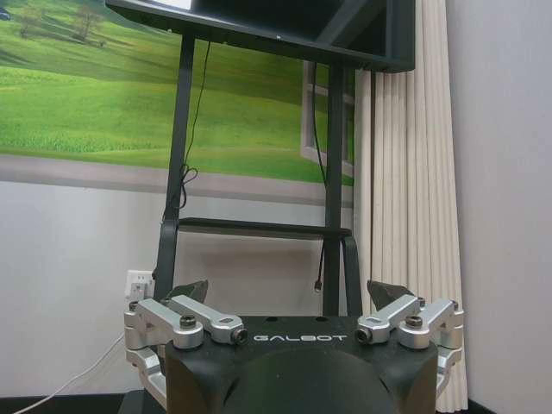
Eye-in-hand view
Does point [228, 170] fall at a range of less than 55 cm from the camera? No
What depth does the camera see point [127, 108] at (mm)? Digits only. 1137
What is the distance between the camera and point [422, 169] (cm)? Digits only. 118.9
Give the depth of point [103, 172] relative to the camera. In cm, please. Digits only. 109.7
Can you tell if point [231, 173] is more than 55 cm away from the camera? Yes
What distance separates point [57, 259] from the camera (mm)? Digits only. 1040
